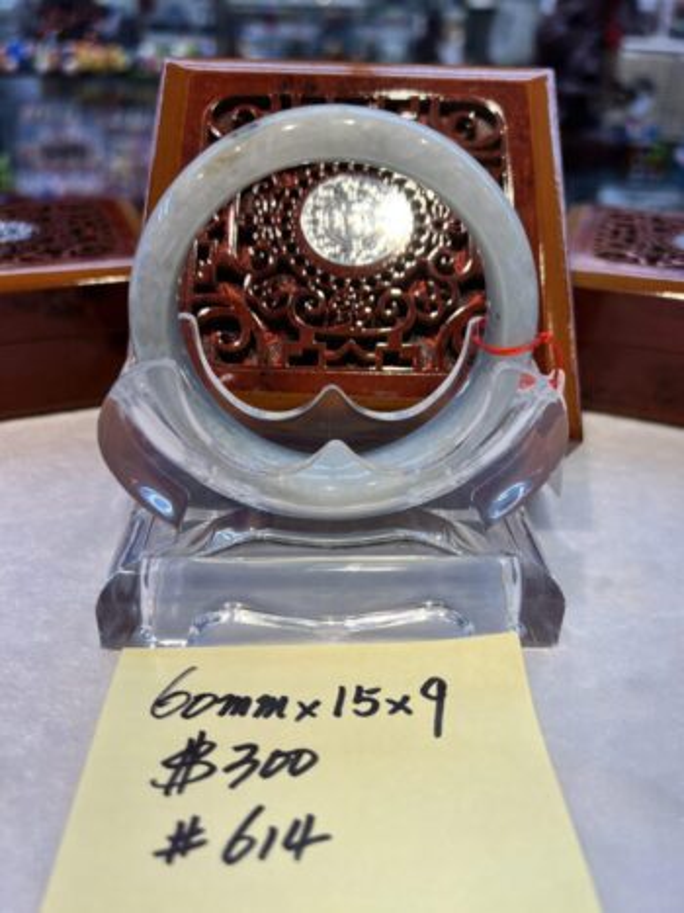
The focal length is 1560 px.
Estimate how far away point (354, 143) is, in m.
0.273
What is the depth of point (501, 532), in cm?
30.1
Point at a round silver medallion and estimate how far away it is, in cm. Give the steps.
Position in the image: (356, 219)
Edge pixels: (301, 217), (411, 223)
Apparent size = sqrt((411 - 301)^2 + (223 - 217)^2) = 110 px
True size ≈ 2.5 cm
Distance from the camera = focal length * true size / apparent size = 1560 * 2.5 / 110 = 35.5 cm
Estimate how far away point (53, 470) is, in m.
0.361
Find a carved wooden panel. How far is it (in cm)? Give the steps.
Position in the image: (409, 92)
Edge pixels: (159, 128), (561, 237)
Apparent size = sqrt((561 - 159)^2 + (237 - 128)^2) = 417 px
True size ≈ 9.6 cm
Distance from the camera = focal length * true size / apparent size = 1560 * 9.6 / 417 = 35.9 cm
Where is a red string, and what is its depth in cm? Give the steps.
Position in the image: (522, 347)
Edge pixels: (473, 335), (561, 358)
Apparent size = sqrt((561 - 473)^2 + (358 - 335)^2) = 91 px
True size ≈ 1.7 cm
Distance from the camera = focal length * true size / apparent size = 1560 * 1.7 / 91 = 29.1 cm
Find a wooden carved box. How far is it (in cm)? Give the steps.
Position in the image: (364, 292)
Edge pixels: (188, 260), (559, 206)
Apparent size = sqrt((559 - 188)^2 + (260 - 206)^2) = 375 px
True size ≈ 8.5 cm
Distance from the camera = focal length * true size / apparent size = 1560 * 8.5 / 375 = 35.4 cm
